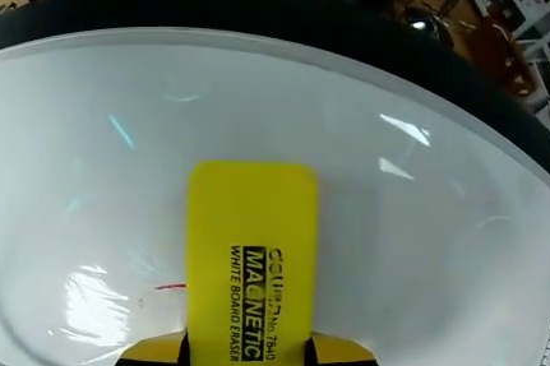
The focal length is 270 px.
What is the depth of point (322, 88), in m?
0.134
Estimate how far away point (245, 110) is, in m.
0.131
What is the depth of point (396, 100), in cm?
13.5
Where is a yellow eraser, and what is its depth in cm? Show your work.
Pixel: (253, 211)
Opposite edges: (188, 289), (313, 294)
Span in the image = √((313 − 188)² + (294 − 289)²) = 125 px
Actual span ≈ 4.3 cm
Depth = focal length × actual span ÷ span in the image = 270 × 4.3 ÷ 125 = 9.3 cm
